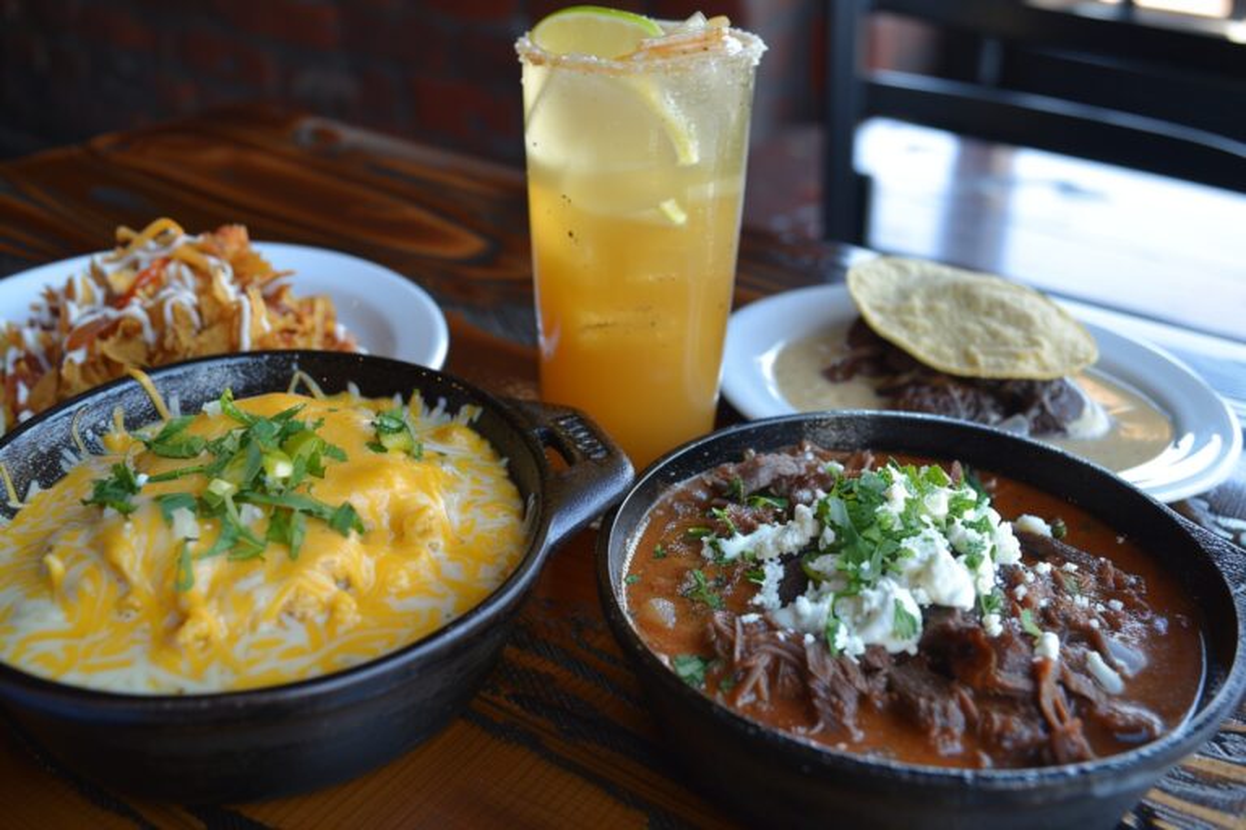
1. Straight-line distance, the corn tortilla at [969, 321] to point [1061, 136]?
(A) 22.7 cm
(B) 46.9 cm
(C) 15.8 cm
(D) 32.6 cm
A
2. Straight-line distance, the white ceramic plate at [1117, 359] to the orange cocktail drink at [636, 216]?
(A) 50.4 cm
(B) 23.5 cm
B
3. Straight-line distance, point [1065, 699] to point [513, 469]?
(A) 19.0 cm
(B) 13.4 cm
(C) 26.9 cm
(D) 9.4 cm
A
